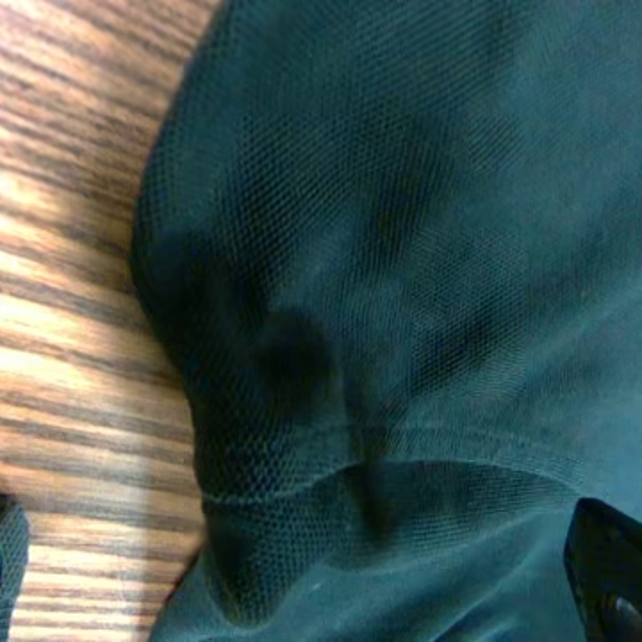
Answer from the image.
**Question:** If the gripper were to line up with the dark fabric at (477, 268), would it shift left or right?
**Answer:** Right

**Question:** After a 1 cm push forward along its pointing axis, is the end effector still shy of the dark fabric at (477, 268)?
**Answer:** Yep

